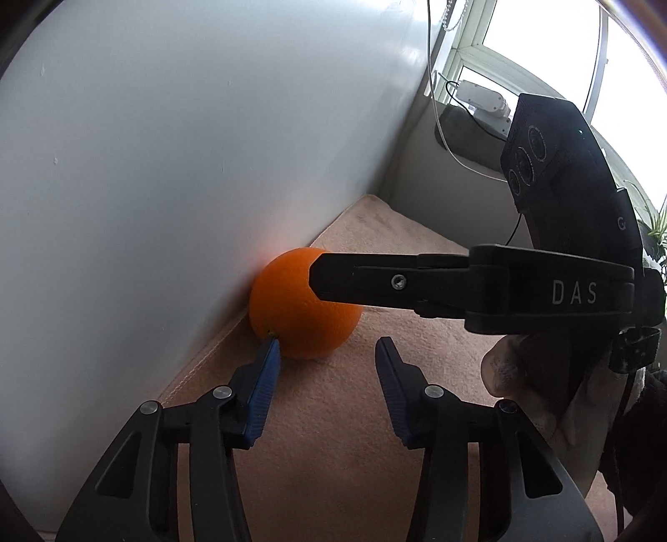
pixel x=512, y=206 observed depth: 15.0 in
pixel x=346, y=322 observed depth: 5.7 in
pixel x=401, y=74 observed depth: 8.5 in
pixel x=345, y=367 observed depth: 6.3 in
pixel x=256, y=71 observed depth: 2.6 in
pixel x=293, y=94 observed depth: 3.7 in
